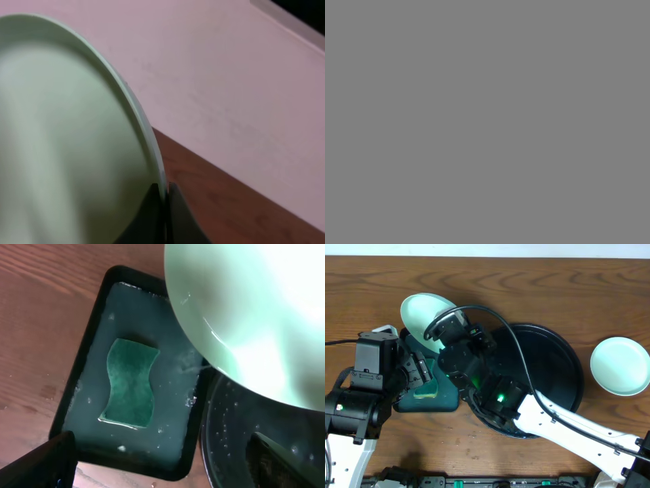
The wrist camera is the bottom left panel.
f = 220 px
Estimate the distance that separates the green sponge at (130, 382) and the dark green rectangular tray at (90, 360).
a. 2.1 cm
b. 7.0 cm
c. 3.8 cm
b.
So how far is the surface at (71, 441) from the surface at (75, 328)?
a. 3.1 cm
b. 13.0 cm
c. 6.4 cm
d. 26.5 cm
d.
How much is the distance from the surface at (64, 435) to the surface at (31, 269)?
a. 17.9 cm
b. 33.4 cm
b.
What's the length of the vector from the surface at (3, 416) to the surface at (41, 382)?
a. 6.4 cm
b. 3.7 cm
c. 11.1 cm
a.
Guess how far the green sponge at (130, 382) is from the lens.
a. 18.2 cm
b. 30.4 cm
b.
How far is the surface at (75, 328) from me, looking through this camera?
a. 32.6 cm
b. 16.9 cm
a.
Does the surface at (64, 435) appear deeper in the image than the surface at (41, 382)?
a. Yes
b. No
b.
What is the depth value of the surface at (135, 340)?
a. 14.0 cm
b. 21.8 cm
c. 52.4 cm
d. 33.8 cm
d.
